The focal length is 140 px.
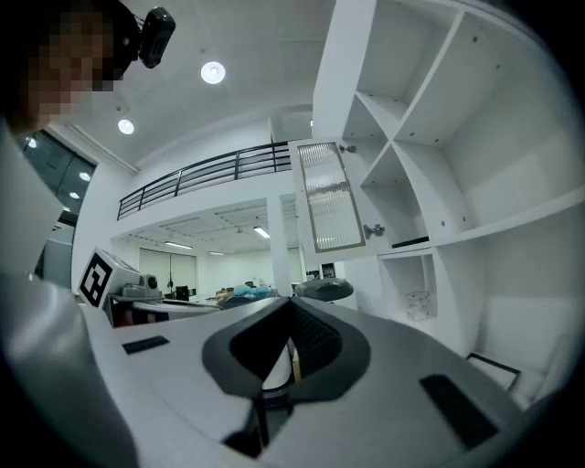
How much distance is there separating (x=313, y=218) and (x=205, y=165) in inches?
126.59

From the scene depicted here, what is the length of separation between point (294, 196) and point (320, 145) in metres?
1.569

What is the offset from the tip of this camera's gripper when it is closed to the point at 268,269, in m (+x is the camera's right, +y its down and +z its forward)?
(-0.950, 1.431, 5.070)

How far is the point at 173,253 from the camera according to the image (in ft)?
15.579

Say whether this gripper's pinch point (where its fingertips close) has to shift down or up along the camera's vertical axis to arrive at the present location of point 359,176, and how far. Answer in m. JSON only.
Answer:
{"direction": "up", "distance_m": 0.308}

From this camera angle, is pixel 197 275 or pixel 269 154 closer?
pixel 269 154

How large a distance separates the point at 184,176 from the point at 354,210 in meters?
3.639

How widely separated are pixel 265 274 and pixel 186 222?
3317 millimetres

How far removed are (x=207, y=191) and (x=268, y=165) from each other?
4.027 ft

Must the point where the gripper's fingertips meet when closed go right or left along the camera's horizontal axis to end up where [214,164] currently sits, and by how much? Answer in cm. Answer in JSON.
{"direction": "left", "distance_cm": 170.0}

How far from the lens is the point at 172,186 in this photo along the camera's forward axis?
253.9cm

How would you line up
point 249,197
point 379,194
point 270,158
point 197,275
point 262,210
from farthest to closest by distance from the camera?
point 197,275 > point 262,210 > point 270,158 > point 249,197 > point 379,194

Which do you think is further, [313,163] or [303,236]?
[313,163]

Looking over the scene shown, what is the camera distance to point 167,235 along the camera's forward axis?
3351 millimetres

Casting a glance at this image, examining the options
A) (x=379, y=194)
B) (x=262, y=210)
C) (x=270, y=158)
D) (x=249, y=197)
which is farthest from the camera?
(x=262, y=210)

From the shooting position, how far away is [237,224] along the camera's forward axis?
3430mm

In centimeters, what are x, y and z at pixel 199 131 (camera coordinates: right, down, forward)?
(-249.9, -266.9, 280.7)

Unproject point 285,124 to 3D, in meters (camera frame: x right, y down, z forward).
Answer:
(-0.206, -2.933, 3.277)

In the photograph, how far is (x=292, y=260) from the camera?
20.135ft

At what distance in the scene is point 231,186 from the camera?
2.212 m

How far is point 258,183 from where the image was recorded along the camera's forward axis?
216.8 cm

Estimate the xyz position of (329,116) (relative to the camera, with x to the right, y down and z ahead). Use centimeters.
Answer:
(41.5, -130.4, 128.8)

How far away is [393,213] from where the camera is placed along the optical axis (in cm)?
54.2

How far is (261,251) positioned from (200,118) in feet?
15.539

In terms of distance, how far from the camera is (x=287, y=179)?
7.019 ft

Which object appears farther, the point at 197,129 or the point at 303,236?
the point at 197,129

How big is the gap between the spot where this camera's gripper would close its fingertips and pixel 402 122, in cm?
47.3
